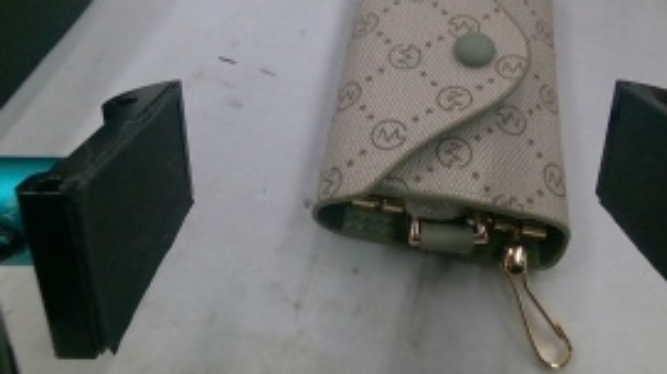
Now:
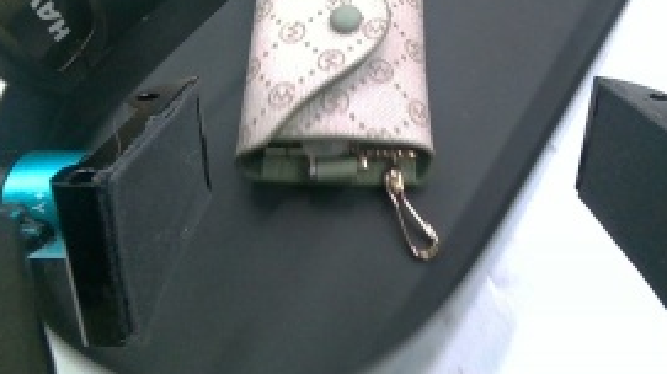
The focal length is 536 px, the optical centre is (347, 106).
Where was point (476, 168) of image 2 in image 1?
out of view
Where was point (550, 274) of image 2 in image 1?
out of view
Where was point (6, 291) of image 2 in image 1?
on the gripper
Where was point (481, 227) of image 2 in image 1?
out of view
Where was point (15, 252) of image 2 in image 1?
on the gripper
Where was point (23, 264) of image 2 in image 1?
on the gripper
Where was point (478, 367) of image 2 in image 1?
out of view
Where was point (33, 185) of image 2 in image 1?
on the gripper
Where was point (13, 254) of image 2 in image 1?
on the gripper
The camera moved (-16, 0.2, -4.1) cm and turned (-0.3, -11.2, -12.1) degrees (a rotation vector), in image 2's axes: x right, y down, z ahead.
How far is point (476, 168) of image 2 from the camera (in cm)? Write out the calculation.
Match in image 1: out of view, so can't triangulate
Estimated depth ≈ 18.2 cm
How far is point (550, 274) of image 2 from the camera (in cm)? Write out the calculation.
Match in image 1: out of view, so can't triangulate
Estimated depth ≈ 16.4 cm
